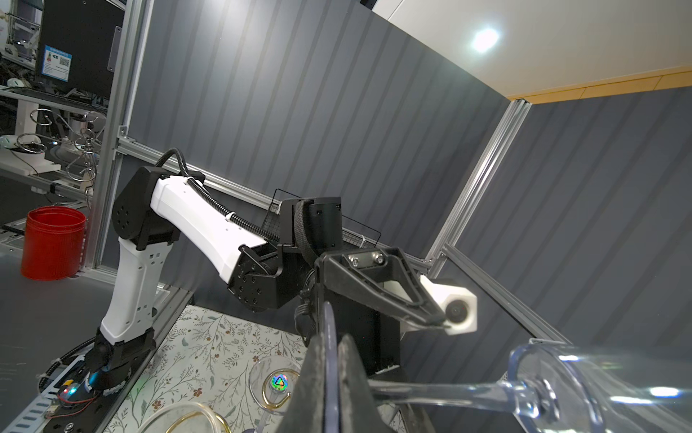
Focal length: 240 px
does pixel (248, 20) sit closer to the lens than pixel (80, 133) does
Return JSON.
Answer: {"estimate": true}
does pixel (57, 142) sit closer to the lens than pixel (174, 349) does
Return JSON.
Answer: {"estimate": false}
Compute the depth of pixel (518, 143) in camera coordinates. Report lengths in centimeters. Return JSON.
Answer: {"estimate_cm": 72.4}
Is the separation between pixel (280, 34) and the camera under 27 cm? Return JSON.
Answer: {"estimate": false}
